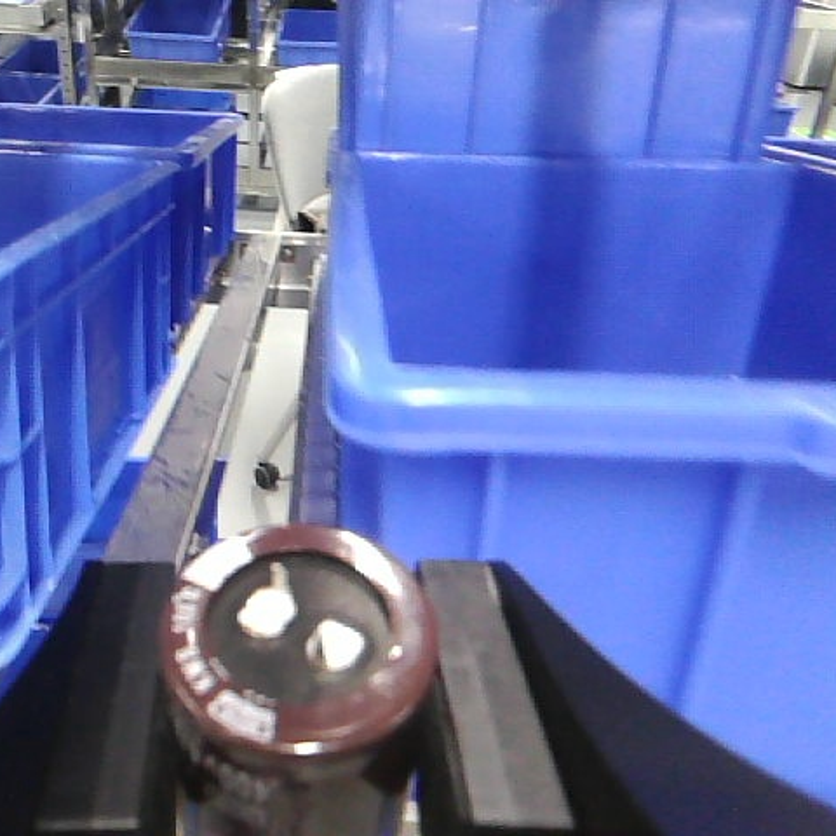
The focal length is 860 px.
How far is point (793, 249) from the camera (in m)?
0.595
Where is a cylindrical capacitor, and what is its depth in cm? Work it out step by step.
Position in the image: (300, 643)
Opposite edges: (166, 680), (429, 680)
Span in pixels = 429 - 166 = 263 px
Physical span ≈ 2.6 cm
Distance from the camera = focal length × physical span / span in pixels = 860 × 2.6 / 263 = 8.5 cm
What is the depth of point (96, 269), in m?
0.436
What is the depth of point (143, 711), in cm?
8.1
